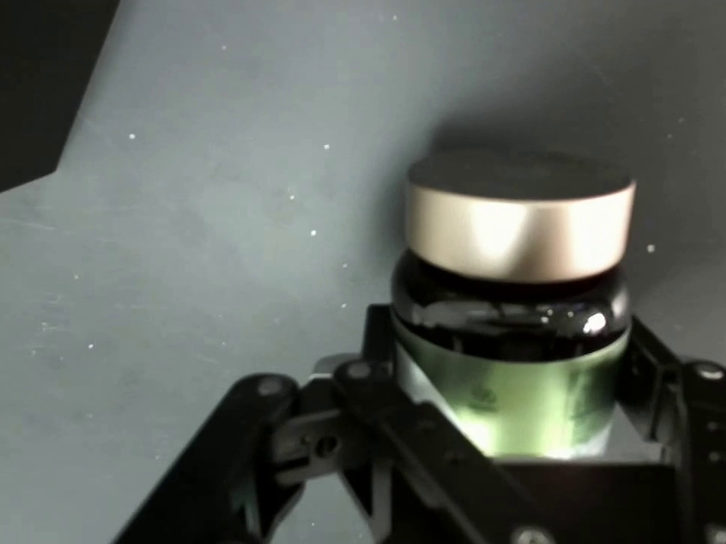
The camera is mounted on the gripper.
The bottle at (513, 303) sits 12.9 cm from the camera.
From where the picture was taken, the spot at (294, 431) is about 11.2 cm away.
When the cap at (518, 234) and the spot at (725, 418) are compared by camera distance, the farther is the cap at (518, 234).
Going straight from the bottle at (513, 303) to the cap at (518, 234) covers 1.7 cm.
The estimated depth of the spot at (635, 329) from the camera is 14.3 cm.
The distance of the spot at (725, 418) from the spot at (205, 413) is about 19.6 cm.
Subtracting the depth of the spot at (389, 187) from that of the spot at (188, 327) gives 3.5 cm.
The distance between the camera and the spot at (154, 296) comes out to 21.7 cm.
